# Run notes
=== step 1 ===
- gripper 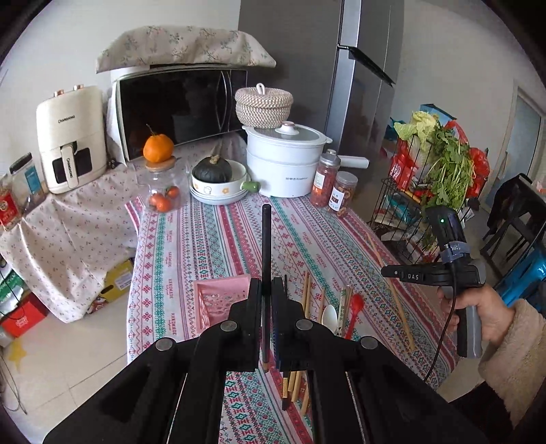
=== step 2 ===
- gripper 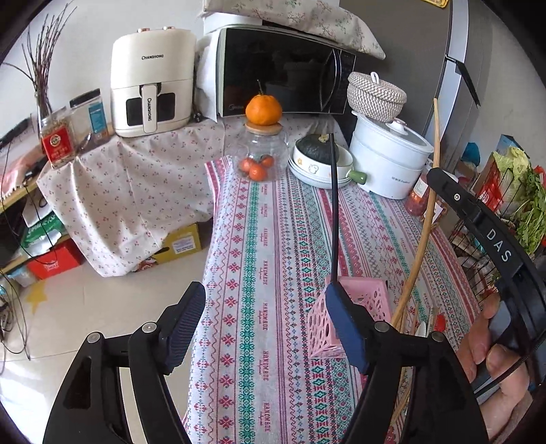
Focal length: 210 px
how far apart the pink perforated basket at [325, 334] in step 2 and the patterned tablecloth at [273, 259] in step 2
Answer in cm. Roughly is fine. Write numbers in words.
Seventeen centimetres
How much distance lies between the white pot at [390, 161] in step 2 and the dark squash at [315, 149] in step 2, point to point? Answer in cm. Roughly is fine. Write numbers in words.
Nineteen centimetres
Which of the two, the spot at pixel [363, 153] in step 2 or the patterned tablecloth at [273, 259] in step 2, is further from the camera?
The spot at pixel [363, 153] in step 2
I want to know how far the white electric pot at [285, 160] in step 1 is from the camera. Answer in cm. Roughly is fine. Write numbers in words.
Fifty-two centimetres
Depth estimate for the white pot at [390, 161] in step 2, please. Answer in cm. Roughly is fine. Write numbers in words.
Forty-two centimetres
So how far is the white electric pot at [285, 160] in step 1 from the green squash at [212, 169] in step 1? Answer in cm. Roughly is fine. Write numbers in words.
Nineteen centimetres
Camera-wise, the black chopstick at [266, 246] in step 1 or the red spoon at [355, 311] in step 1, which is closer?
The black chopstick
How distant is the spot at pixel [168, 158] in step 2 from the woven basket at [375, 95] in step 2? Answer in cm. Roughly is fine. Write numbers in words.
Fifty-seven centimetres
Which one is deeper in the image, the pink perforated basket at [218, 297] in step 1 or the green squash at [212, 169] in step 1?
The green squash
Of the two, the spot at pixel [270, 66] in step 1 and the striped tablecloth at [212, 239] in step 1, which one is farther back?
The spot at pixel [270, 66] in step 1
